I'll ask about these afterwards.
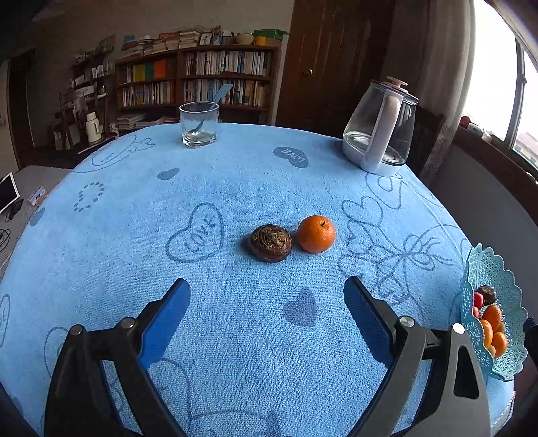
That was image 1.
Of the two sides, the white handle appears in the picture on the right.
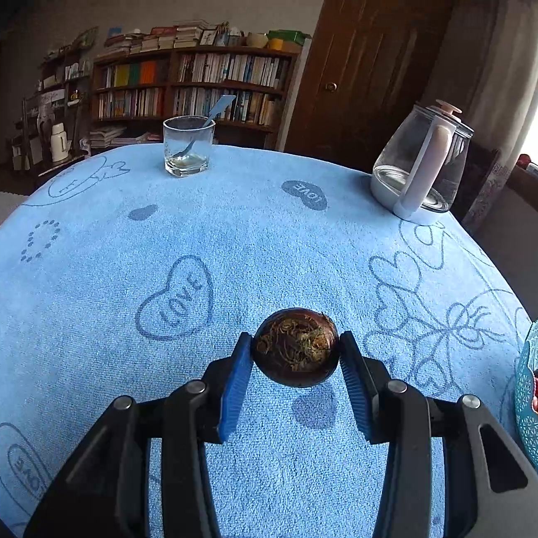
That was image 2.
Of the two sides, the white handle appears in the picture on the right.
